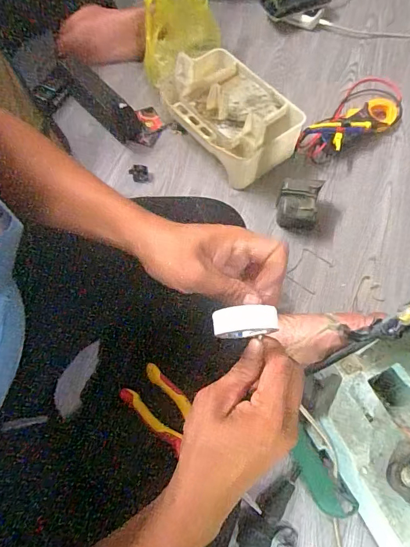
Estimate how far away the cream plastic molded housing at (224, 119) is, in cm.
71.2
